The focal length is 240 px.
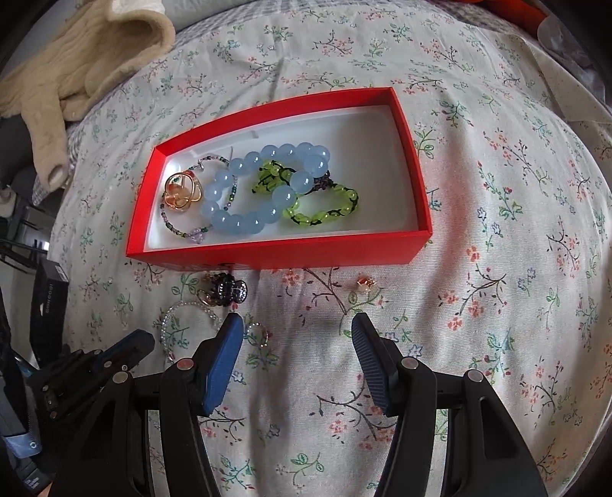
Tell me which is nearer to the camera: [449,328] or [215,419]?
[449,328]

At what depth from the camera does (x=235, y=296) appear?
159mm

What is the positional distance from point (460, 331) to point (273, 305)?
0.123 meters

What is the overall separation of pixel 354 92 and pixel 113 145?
0.422 metres

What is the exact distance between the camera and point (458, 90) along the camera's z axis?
0.492ft

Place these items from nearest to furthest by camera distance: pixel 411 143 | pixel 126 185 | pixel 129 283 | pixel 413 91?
pixel 411 143 → pixel 413 91 → pixel 129 283 → pixel 126 185

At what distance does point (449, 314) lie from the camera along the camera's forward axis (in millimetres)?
119

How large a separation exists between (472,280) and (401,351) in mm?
65

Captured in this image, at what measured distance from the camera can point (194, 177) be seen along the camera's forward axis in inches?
5.32

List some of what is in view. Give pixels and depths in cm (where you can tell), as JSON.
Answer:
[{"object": "thin beaded chain", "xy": [175, 231]}, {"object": "red box", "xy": [279, 254], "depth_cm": 11.6}, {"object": "pale blue bead bracelet", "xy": [244, 220]}, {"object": "beige knitted garment", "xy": [77, 69]}, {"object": "clear bead bracelet", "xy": [168, 317]}, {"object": "small wire ring", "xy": [260, 332]}]

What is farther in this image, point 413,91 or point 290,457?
point 413,91

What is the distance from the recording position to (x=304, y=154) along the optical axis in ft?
0.393

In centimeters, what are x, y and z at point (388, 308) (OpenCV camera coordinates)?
(5.3, 3.0, 13.1)

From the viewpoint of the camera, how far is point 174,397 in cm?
5.8

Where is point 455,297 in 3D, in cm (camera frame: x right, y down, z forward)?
(9.5, 2.3, 11.9)

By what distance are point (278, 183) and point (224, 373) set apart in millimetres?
93

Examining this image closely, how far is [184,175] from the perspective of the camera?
132 millimetres

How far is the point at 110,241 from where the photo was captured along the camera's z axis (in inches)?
8.32
